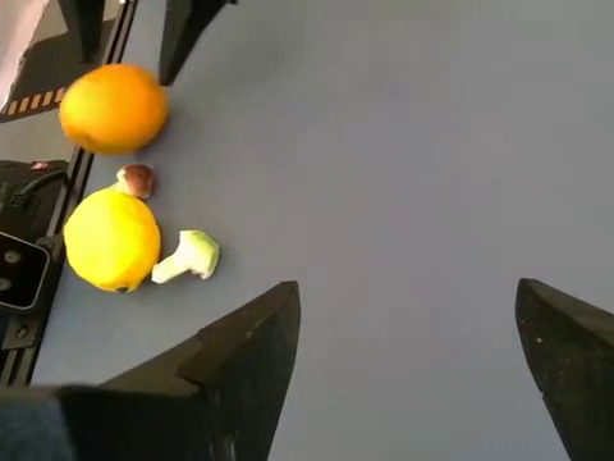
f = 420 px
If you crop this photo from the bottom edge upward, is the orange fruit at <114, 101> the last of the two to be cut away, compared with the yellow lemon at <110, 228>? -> yes
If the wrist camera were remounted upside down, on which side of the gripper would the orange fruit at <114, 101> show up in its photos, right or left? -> right
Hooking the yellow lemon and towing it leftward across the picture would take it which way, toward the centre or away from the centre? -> away from the centre
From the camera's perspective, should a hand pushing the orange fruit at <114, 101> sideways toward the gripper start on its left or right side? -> left
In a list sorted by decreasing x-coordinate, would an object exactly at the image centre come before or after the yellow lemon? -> before
